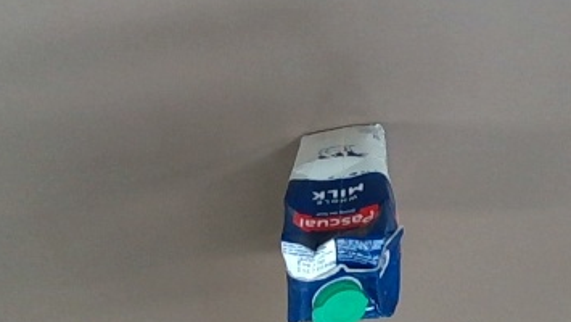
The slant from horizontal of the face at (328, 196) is 84°.
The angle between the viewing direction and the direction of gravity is 22°.
